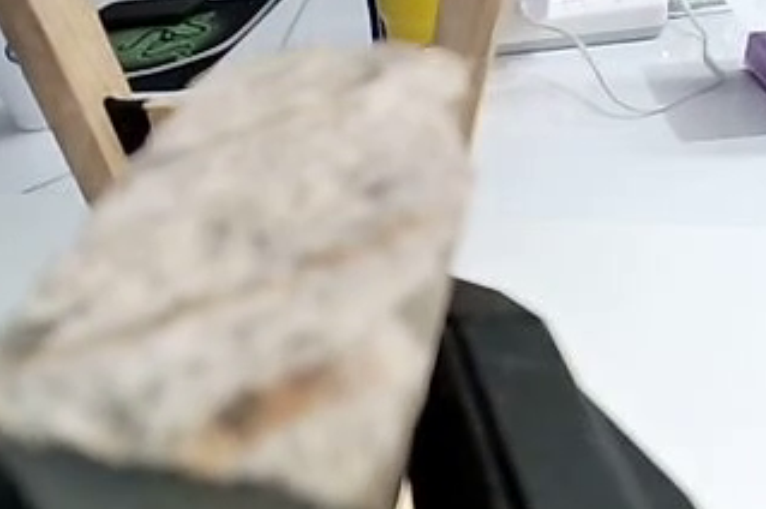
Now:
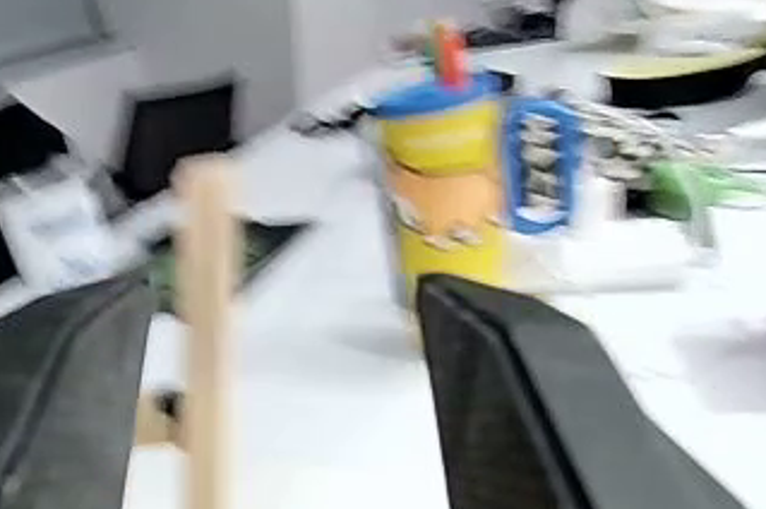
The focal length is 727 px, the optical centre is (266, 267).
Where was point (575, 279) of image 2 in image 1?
[558, 27]
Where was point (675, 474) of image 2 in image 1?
on the gripper
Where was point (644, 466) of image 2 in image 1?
on the gripper
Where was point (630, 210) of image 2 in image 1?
out of view
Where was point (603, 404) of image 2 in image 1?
on the gripper
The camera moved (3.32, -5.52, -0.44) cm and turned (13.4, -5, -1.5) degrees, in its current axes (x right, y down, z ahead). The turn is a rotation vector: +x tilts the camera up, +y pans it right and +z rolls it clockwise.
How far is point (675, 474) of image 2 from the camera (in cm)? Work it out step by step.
Same point in image 1: it moves with the camera, so can't triangulate
Estimated depth ≈ 6.0 cm
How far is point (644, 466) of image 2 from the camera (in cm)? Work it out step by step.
Same point in image 1: it moves with the camera, so can't triangulate
Estimated depth ≈ 6.0 cm
